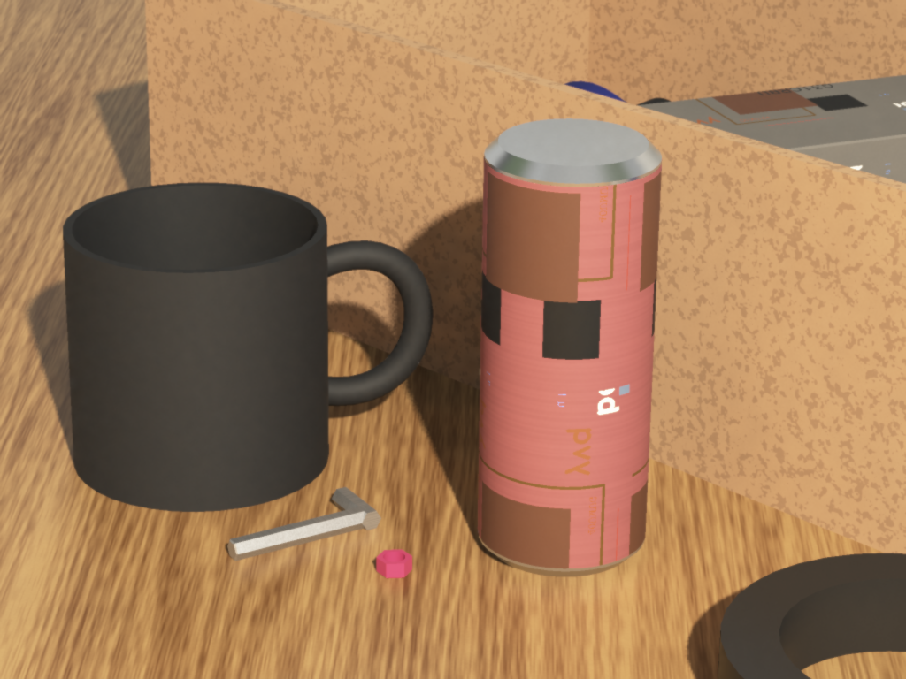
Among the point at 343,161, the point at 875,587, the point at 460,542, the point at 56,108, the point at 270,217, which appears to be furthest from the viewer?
the point at 56,108

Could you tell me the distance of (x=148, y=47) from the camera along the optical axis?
3.398ft

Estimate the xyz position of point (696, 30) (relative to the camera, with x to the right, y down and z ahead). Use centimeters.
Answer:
(10.8, -13.7, 117.0)

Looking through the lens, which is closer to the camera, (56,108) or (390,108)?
(390,108)

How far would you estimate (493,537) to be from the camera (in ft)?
2.698

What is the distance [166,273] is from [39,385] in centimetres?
14.3

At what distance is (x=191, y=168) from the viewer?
3.401ft

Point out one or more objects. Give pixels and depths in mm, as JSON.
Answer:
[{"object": "hex key", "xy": [310, 528], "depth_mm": 836}, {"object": "mug", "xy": [214, 342], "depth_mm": 836}]

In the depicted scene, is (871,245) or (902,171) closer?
(871,245)

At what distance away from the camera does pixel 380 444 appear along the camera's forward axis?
908mm

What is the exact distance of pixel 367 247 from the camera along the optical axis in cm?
87.9

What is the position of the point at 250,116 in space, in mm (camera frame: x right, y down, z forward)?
(-76, -85, 1002)

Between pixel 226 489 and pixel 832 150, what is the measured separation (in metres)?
0.267

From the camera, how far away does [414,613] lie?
79.6 centimetres

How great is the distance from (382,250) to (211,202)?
0.067 meters

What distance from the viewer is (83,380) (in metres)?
0.860

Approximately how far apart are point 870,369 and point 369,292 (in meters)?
0.228

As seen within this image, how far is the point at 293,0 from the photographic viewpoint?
107.7cm
